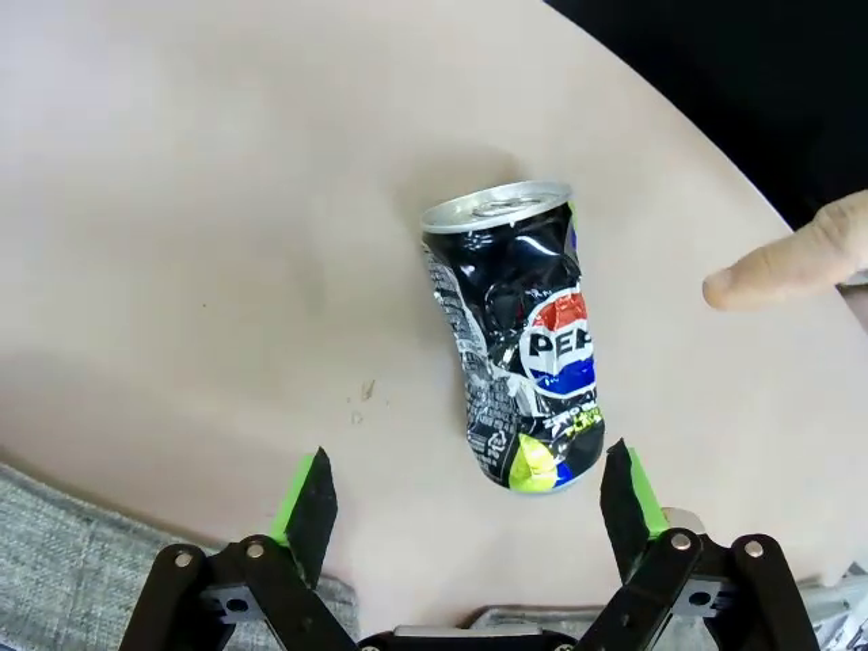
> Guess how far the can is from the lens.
15.8 cm
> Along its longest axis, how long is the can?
11.0 cm
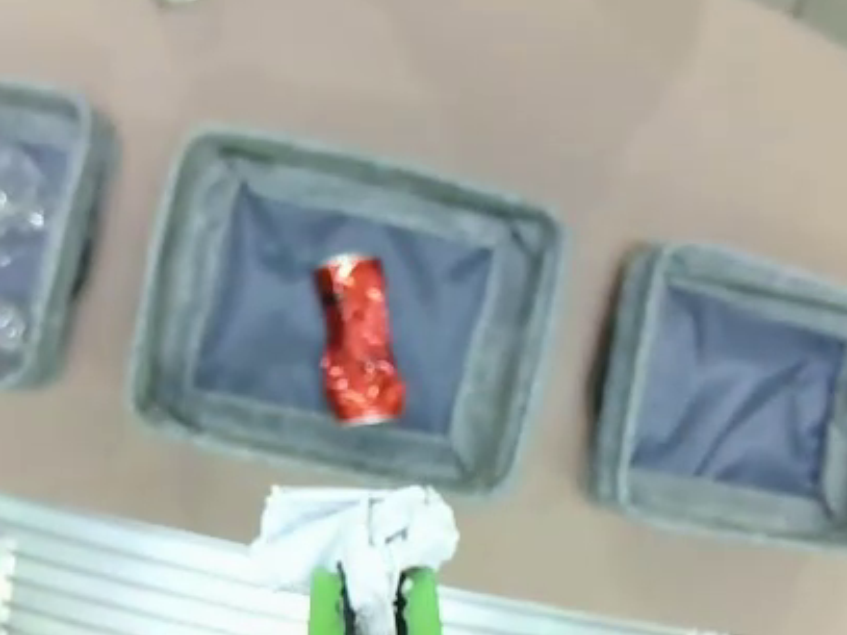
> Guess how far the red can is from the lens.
55.2 cm
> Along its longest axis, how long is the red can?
12.4 cm
